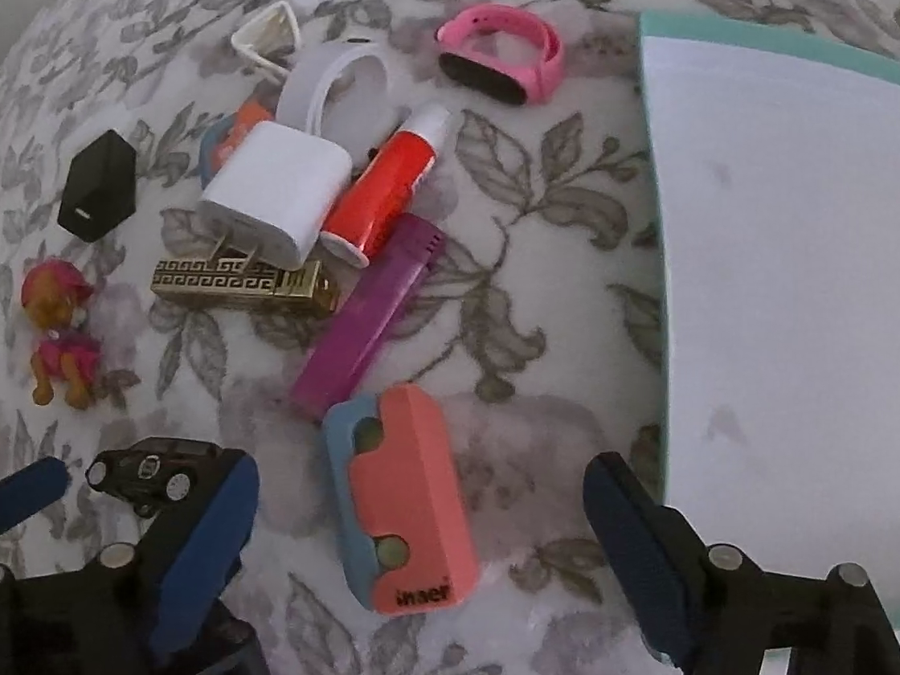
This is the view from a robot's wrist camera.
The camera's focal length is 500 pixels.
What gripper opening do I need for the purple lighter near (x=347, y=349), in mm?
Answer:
Around 19 millimetres.
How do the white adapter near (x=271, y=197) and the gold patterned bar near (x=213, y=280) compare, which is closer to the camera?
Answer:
The white adapter.
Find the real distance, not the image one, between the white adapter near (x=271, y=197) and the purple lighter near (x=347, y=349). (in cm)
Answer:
Around 5.8 centimetres.
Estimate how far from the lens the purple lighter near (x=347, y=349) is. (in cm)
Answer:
Around 17.1 centimetres.
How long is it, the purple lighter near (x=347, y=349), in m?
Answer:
Around 0.080 metres.
